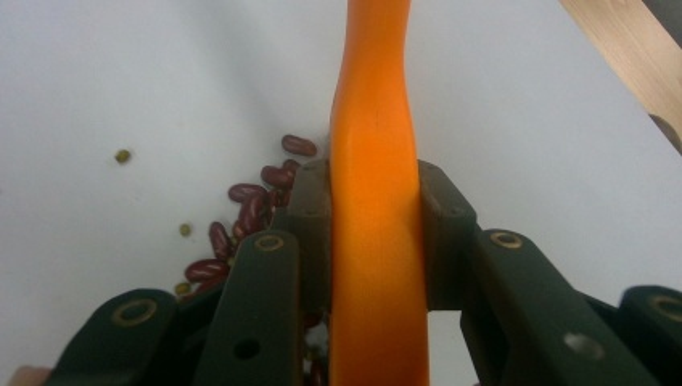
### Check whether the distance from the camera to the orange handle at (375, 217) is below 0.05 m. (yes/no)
no

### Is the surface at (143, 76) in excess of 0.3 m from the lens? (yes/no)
no

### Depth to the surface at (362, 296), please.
0.077 m

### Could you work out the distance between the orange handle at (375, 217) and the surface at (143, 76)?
0.127 m

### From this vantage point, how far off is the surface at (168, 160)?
0.143 m

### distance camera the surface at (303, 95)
0.163 m

